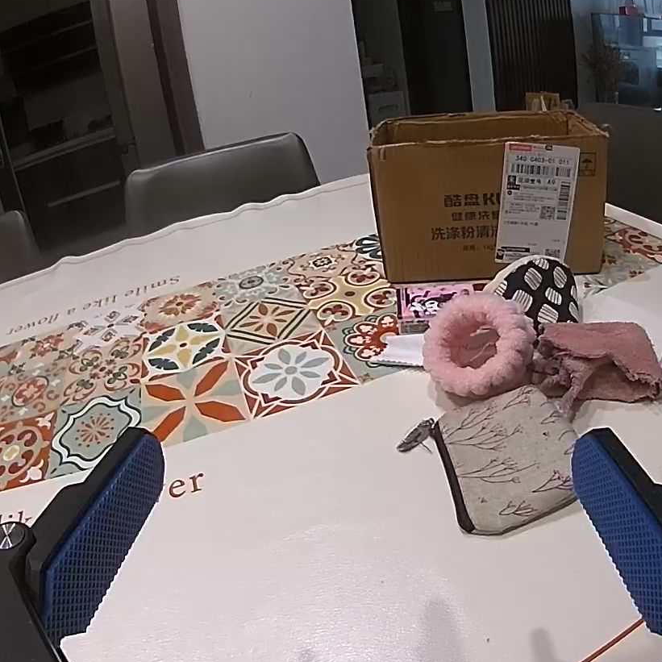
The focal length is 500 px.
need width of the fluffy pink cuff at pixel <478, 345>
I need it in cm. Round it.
~7 cm.
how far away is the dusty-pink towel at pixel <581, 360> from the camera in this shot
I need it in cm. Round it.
~31 cm.
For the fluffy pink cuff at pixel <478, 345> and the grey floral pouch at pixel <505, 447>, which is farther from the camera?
The fluffy pink cuff.
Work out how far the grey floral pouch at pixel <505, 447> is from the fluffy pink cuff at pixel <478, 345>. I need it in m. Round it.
~0.08 m.
